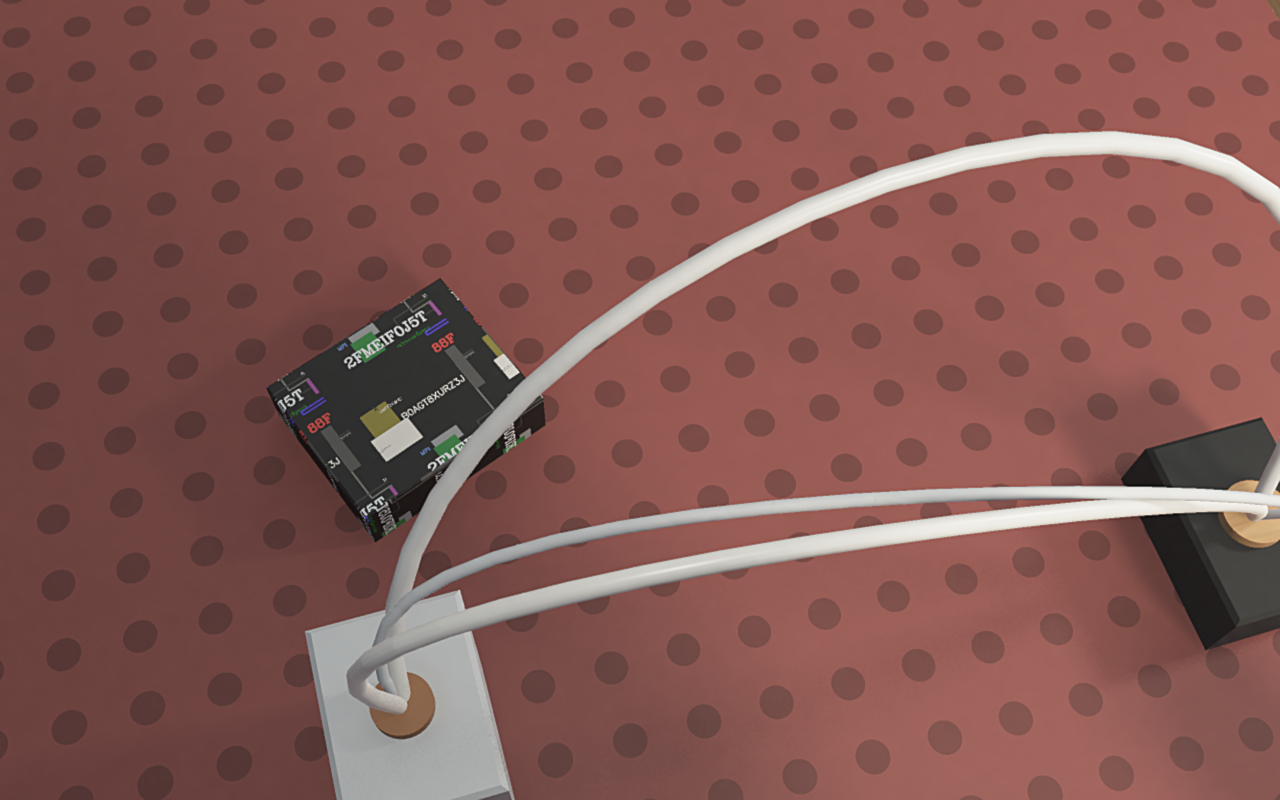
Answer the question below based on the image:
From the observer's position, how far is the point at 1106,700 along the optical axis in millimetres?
543

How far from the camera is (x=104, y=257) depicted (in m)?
0.628

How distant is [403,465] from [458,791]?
16.3 centimetres

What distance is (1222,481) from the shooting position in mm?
550

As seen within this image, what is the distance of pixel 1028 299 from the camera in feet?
2.060

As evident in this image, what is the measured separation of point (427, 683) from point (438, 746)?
2.0 cm

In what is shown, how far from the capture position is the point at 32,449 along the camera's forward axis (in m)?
0.583

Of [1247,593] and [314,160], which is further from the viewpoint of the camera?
[314,160]

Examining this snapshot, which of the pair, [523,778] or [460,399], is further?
[460,399]

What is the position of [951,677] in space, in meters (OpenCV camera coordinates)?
(0.124, 0.111, 0.546)

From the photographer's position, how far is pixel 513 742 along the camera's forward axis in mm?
531

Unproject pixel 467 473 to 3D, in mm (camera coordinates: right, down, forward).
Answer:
(-50, 21, 399)

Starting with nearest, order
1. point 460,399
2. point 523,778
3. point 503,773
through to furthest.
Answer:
point 503,773 < point 523,778 < point 460,399

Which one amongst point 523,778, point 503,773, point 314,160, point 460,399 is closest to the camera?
point 503,773

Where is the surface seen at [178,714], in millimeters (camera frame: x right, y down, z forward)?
(-180, 122, 533)

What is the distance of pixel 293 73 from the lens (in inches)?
26.75

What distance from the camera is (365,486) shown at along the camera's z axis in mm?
549

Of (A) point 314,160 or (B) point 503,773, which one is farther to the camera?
(A) point 314,160

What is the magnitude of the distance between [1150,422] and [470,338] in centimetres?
29.9

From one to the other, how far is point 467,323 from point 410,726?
0.669 ft

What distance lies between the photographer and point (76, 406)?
593mm

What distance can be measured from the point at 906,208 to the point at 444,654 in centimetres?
32.8

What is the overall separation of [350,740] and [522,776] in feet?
0.353
